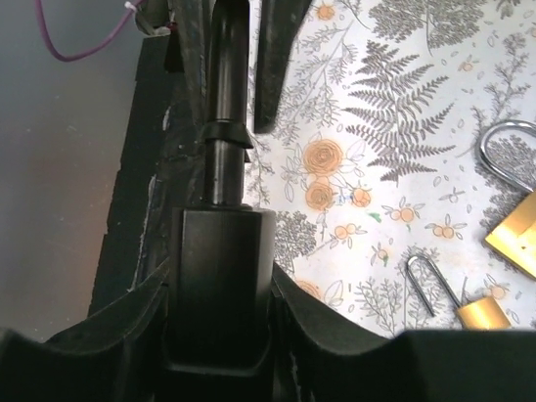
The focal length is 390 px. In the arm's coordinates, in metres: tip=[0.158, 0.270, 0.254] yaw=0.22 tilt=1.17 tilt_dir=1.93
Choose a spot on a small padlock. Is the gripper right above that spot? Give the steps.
Small padlock: pixel (482, 314)
Spot straight below the gripper: (302, 301)
Error right in the image ≈ 0.145 m
Error up in the image ≈ -0.015 m
Image right, in the arm's axes = (cos(yaw), sin(yaw)) = (cos(0.22), sin(0.22)) = (0.976, 0.218)
Image up, in the arm's axes = (-sin(yaw), cos(yaw)) = (-0.218, 0.976)
Move = error right · image right + error up · image up = 0.145 · (0.976, 0.218) + (-0.015) · (-0.218, 0.976) = (0.145, 0.017) m
New position = tip + move = (0.158, 0.270) + (0.145, 0.017) = (0.303, 0.287) m
Distance to move = √(0.145² + 0.017²) = 0.146 m
Lined up (within 0.02 m)? 0.146 ≥ 0.02, so no
